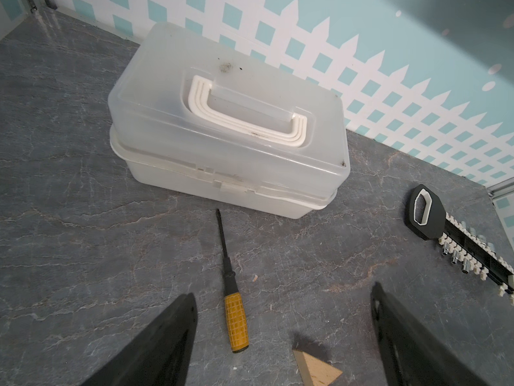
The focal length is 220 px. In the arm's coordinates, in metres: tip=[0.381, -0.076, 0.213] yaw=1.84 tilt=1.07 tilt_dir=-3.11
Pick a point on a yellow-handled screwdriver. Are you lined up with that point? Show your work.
Yellow-handled screwdriver: pixel (233, 317)
Where the gripper would land, going straight down: (214, 321)
Error right in the image ~ 0.018 m
Error up in the image ~ 0.003 m
Image right, in the arm's axes = (cos(yaw), sin(yaw)) = (cos(1.84), sin(1.84)) = (-0.266, 0.964)
Image up, in the arm's axes = (-sin(yaw), cos(yaw)) = (-0.964, -0.266)
Move = error right * image right + error up * image up = 0.018 * (-0.266, 0.964) + 0.003 * (-0.964, -0.266) = (-0.008, 0.017) m
New position = tip + move = (0.381, -0.076) + (-0.008, 0.017) = (0.373, -0.059) m
Length of the move = sqrt((-0.008)**2 + 0.017**2) = 0.019 m
Lined up (within 0.02 m)? 0.019 < 0.02, so yes
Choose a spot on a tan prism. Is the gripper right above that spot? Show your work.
Tan prism: pixel (316, 369)
Where the gripper would land, going straight down: (214, 321)
Error right in the image ~ 0.116 m
Error up in the image ~ -0.043 m
Image right, in the arm's axes = (cos(yaw), sin(yaw)) = (cos(1.84), sin(1.84)) = (-0.266, 0.964)
Image up, in the arm's axes = (-sin(yaw), cos(yaw)) = (-0.964, -0.266)
Move = error right * image right + error up * image up = 0.116 * (-0.266, 0.964) + (-0.043) * (-0.964, -0.266) = (0.011, 0.123) m
New position = tip + move = (0.381, -0.076) + (0.011, 0.123) = (0.392, 0.047) m
Length of the move = sqrt(0.011**2 + 0.123**2) = 0.123 m
Lined up (within 0.02 m)? 0.123 >= 0.02, so no
